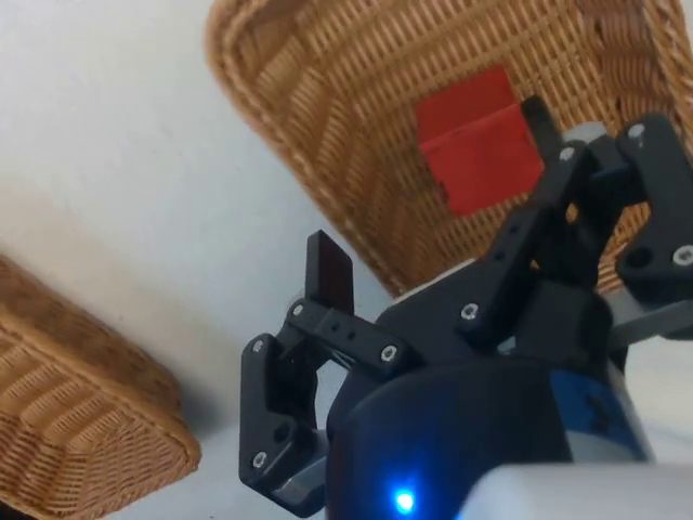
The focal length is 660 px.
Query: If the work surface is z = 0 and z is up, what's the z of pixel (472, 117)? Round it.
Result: 2 inches.
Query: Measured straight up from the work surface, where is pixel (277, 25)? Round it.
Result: 1 inch.
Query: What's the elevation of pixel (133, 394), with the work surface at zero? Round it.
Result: 2 inches.
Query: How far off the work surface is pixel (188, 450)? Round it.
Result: 3 inches.
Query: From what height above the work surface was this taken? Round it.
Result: 13 inches.
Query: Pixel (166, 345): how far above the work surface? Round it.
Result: 0 inches.
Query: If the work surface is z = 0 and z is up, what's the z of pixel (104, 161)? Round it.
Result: 0 inches.
